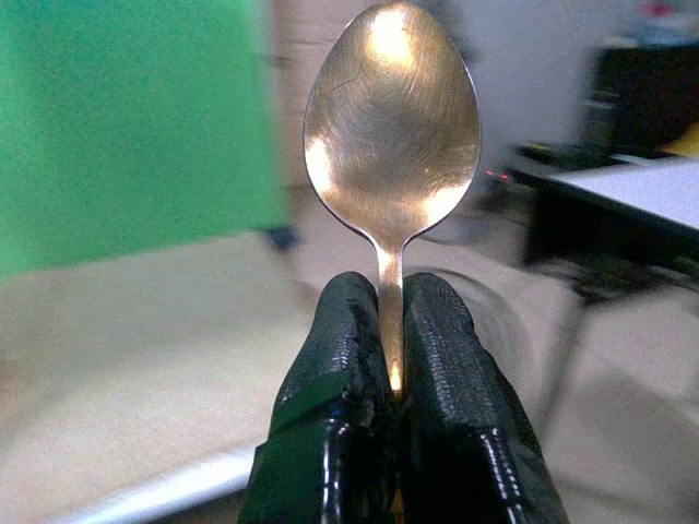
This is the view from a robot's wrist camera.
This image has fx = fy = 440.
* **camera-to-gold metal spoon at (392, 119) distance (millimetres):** 116
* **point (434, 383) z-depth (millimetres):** 63
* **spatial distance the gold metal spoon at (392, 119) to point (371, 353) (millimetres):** 69
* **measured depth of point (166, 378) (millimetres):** 373
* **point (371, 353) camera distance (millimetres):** 70
